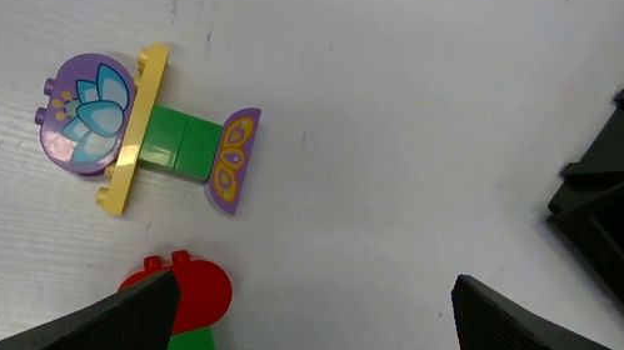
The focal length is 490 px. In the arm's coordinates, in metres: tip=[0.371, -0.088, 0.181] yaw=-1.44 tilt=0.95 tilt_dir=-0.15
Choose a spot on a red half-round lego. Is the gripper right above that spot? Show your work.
Red half-round lego: pixel (204, 284)
Going straight down, the gripper lands at: (226, 256)
Offset right in the image ≈ -0.017 m
Offset up in the image ≈ -0.015 m
Image right, in the arm's axes = (cos(yaw), sin(yaw)) = (cos(-1.44), sin(-1.44)) = (0.130, -0.991)
Image up, in the arm's axes = (-sin(yaw), cos(yaw)) = (0.991, 0.130)
Move = offset right * image right + offset up * image up = -0.017 * (0.130, -0.991) + (-0.015) * (0.991, 0.130) = (-0.017, 0.015) m
New position = tip + move = (0.371, -0.088) + (-0.017, 0.015) = (0.354, -0.073) m
Distance to move = sqrt((-0.017)^2 + 0.015^2) = 0.023 m
Lined up (within 0.02 m)? 0.023 >= 0.02, so no
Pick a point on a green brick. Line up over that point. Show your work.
Green brick: pixel (165, 130)
Going straight down, the gripper lands at: (226, 256)
Offset right in the image ≈ -0.039 m
Offset up in the image ≈ 0.070 m
Image right, in the arm's axes = (cos(yaw), sin(yaw)) = (cos(-1.44), sin(-1.44)) = (0.130, -0.991)
Image up, in the arm's axes = (-sin(yaw), cos(yaw)) = (0.991, 0.130)
Move = offset right * image right + offset up * image up = -0.039 * (0.130, -0.991) + 0.070 * (0.991, 0.130) = (0.064, 0.048) m
New position = tip + move = (0.371, -0.088) + (0.064, 0.048) = (0.435, -0.040) m
Distance to move = sqrt(0.064^2 + 0.048^2) = 0.080 m
Already lined up (within 0.02 m)? 0.080 >= 0.02, so no
